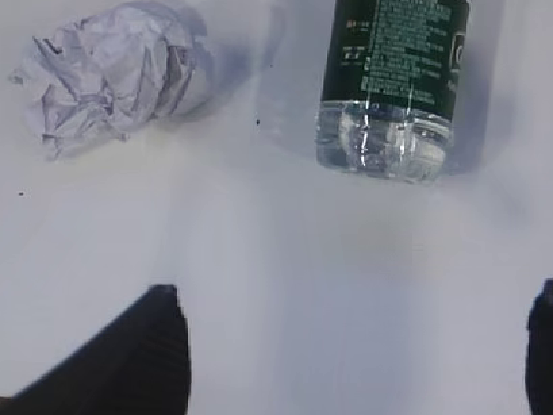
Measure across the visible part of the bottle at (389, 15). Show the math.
True size ≈ 5.6 cm
Edges: (337, 7), (465, 28)
Size in the image = √((465 − 337)² + (28 − 7)²) = 130 px
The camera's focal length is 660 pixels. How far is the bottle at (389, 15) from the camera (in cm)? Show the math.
Depth = focal length × true size ÷ size in the image = 660 × 5.6 ÷ 130 = 28.4 cm
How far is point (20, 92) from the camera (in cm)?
35.1
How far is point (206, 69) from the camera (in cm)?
31.7
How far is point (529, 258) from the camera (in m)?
0.315
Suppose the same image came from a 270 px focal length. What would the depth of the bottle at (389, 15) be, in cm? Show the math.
Depth = focal length × true size ÷ size in the image = 270 × 5.6 ÷ 130 = 11.6 cm
